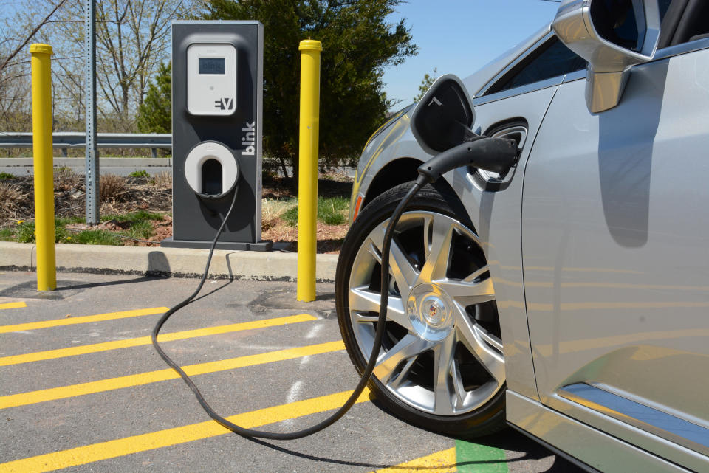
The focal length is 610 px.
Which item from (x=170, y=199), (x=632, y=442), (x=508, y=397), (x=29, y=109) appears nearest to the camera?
(x=632, y=442)

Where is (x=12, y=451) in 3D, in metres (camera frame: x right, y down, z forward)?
(-1.25, 0.78, 2.21)

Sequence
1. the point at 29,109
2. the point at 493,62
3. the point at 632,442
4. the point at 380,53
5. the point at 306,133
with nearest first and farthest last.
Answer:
the point at 632,442 < the point at 493,62 < the point at 306,133 < the point at 380,53 < the point at 29,109

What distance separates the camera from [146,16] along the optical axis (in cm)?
2203

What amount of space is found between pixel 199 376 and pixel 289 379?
0.45 meters

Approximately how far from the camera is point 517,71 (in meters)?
2.17

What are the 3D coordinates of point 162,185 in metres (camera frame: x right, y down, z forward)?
(-2.78, -0.74, 8.77)

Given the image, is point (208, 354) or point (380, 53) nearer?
point (208, 354)

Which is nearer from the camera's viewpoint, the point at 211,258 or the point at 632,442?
the point at 632,442

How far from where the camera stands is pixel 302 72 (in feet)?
13.7

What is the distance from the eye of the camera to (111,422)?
8.05 feet

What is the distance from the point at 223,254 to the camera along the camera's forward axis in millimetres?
4941

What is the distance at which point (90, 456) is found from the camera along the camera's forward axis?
2186mm

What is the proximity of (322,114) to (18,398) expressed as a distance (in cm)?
761

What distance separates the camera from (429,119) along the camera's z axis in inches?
79.4

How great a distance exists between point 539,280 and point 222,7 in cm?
910

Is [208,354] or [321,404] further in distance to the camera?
[208,354]

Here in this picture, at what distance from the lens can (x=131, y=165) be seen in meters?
13.0

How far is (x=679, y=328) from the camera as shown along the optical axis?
1337mm

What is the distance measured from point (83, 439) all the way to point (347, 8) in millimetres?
8706

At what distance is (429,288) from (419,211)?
0.93ft

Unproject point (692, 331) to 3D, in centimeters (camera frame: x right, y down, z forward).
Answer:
(73, 21, 131)

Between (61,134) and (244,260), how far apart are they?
512cm
